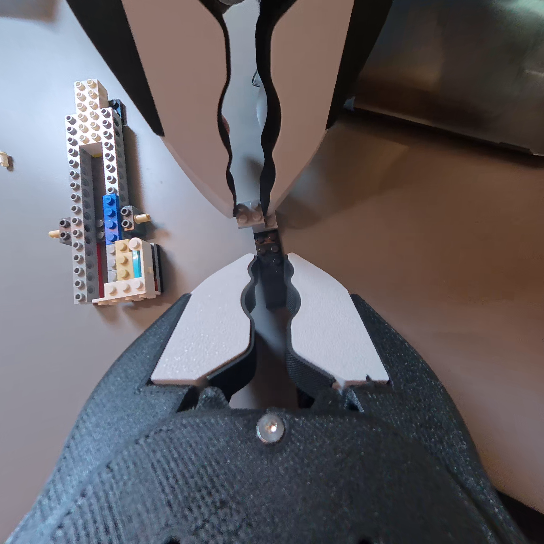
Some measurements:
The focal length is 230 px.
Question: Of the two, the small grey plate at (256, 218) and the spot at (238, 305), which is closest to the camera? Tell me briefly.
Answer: Going with the spot at (238, 305).

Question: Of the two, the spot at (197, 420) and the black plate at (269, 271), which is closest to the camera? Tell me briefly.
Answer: Going with the spot at (197, 420).

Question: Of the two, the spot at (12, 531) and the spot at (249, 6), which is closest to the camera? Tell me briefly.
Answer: Going with the spot at (12, 531).

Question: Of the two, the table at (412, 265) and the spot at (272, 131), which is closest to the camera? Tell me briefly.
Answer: Going with the spot at (272, 131).

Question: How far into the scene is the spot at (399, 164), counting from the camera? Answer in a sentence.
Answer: It's about 152 mm away.

